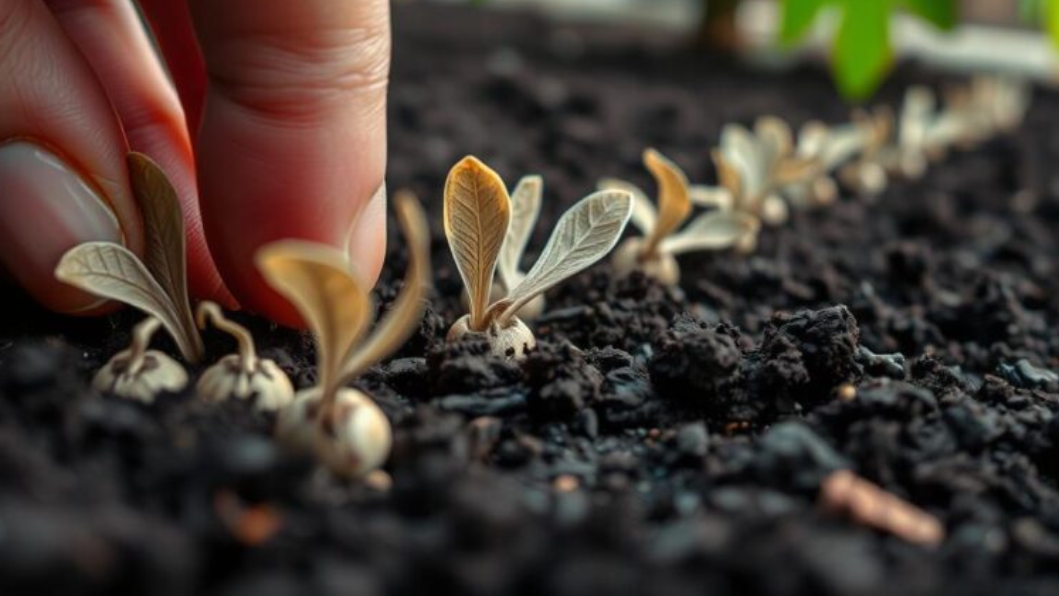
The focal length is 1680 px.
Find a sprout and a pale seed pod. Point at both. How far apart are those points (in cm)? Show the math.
Sprout: pixel (342, 342), depth ≈ 15.1 cm
Pale seed pod: pixel (336, 430), depth ≈ 14.7 cm
Difference across the image ≈ 0.7 cm
Depth difference = 15.1 − 14.7 = 0.4 cm
Total distance = √(difference across the image² + depth difference²) = √(0.7² + 0.4²) = 0.8 cm
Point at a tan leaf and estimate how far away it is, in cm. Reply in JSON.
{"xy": [163, 236], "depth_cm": 17.2}
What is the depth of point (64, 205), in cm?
17.1
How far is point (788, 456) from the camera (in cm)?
15.1
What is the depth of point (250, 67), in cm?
16.5
